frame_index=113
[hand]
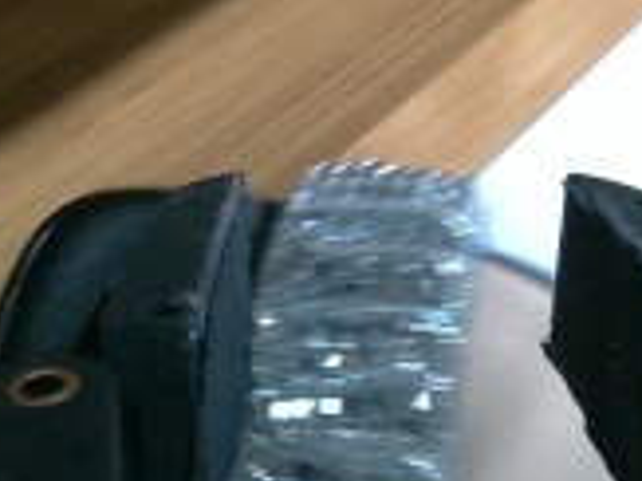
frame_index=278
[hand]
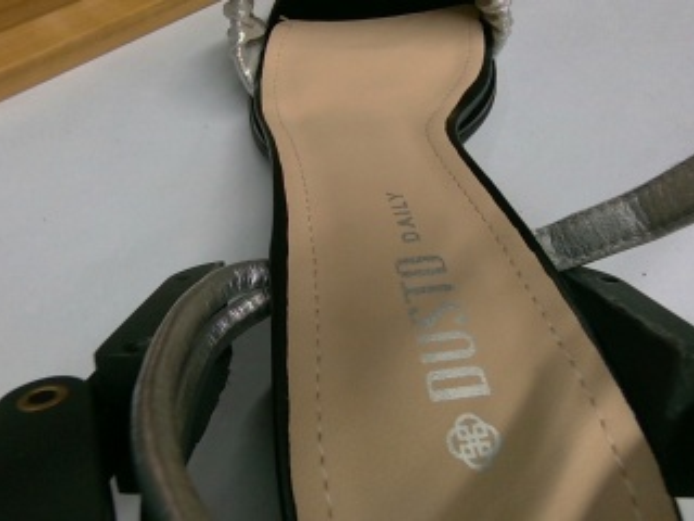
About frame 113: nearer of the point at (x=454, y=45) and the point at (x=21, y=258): The point at (x=21, y=258).
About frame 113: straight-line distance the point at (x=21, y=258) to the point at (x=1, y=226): 0.4 inches.
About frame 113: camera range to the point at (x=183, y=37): 7.6 inches.
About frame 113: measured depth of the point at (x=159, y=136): 7.0 inches.
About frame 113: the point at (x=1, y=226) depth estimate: 6.5 inches.
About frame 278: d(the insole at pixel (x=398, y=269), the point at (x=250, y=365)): 2.1 inches.
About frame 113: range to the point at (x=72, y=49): 7.5 inches.
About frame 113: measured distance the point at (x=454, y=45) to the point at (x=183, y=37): 2.4 inches.
